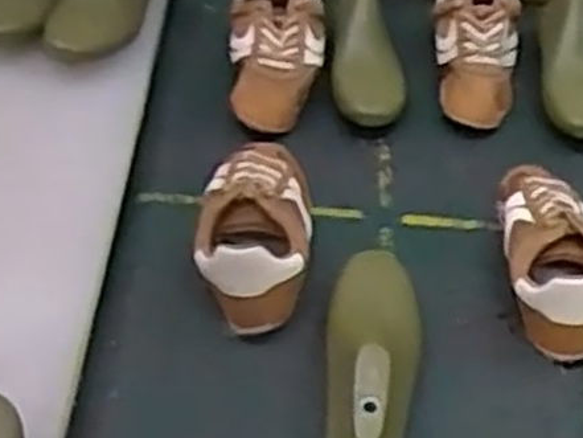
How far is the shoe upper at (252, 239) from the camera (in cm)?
93.8
